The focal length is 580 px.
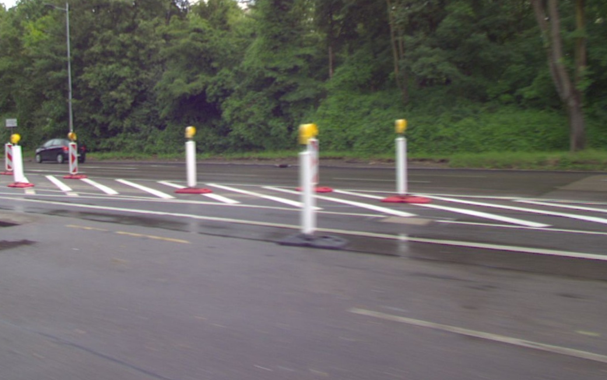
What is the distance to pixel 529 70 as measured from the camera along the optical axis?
967 inches

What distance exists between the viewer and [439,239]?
27.5 feet

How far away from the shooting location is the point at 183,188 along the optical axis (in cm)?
1582

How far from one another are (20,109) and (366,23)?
111 ft

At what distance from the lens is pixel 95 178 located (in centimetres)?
2060

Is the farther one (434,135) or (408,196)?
(434,135)

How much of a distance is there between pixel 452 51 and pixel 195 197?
15.5 metres

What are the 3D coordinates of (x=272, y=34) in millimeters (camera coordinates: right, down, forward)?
(-1601, -7857, 30056)

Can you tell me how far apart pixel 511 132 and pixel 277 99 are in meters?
12.3

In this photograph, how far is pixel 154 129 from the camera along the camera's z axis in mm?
34361

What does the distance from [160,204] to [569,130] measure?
638 inches

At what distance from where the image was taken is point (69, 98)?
42840 mm

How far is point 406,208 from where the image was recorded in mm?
11166

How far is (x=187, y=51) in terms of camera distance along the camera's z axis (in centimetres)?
3273

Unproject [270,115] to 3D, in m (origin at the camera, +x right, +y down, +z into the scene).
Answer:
(-1.78, -3.75, 30.42)

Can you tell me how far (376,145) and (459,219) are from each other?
53.8 ft

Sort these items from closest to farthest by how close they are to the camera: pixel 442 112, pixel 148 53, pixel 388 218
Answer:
pixel 388 218 → pixel 442 112 → pixel 148 53

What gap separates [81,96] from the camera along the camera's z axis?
3606cm

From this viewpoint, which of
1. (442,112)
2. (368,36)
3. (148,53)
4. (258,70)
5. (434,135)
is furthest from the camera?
(148,53)

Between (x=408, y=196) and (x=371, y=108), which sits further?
(x=371, y=108)

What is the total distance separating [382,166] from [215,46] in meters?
13.1

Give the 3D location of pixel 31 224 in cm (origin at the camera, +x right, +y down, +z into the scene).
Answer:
(-488, 64, 991)
